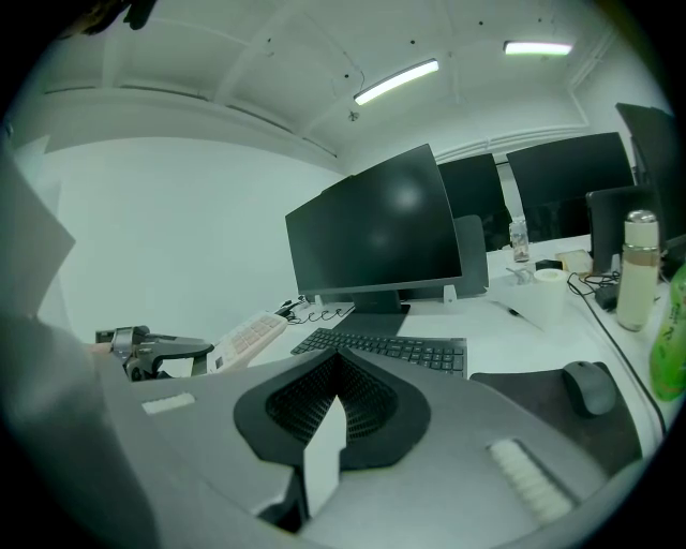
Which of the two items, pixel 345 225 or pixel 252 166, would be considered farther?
pixel 252 166

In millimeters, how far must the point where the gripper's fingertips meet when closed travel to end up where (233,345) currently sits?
173

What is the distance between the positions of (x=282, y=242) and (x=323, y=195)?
1.333 meters

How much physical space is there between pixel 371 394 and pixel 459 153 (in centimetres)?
271.3

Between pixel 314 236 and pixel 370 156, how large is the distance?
2930mm

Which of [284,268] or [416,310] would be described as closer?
[416,310]

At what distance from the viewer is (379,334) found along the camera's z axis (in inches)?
15.54

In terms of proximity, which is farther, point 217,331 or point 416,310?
point 217,331

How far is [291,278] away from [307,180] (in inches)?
56.86

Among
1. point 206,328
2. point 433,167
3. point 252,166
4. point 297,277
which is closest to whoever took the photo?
point 433,167

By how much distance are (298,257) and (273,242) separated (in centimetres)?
117.3

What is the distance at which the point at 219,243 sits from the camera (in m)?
1.154

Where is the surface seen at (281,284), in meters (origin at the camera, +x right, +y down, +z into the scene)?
(-0.618, 0.128, 1.548)

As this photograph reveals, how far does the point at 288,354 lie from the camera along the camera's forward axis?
41.2 centimetres

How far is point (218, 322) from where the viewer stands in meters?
1.051

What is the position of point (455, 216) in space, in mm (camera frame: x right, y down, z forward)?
(393, -197, 489)

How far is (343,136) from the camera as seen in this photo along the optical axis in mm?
2564

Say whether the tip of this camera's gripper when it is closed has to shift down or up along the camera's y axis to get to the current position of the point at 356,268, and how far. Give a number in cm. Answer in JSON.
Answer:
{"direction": "up", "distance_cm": 6.2}

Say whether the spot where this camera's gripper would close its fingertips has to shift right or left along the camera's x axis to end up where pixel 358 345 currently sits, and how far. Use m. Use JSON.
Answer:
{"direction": "right", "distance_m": 0.042}

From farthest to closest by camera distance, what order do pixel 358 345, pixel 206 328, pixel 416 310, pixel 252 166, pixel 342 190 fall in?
pixel 252 166 > pixel 206 328 > pixel 416 310 > pixel 342 190 > pixel 358 345

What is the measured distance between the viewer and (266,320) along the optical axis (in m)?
0.226

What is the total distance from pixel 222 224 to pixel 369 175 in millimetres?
1408

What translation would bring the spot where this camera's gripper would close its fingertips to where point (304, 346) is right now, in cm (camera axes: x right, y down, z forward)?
(-9.7, 14.9, 30.1)

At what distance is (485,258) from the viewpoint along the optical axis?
1.182ft

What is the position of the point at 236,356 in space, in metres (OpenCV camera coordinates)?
(-0.131, 0.103, 0.163)

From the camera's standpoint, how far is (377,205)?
358 millimetres

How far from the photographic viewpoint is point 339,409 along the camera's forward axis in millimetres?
214
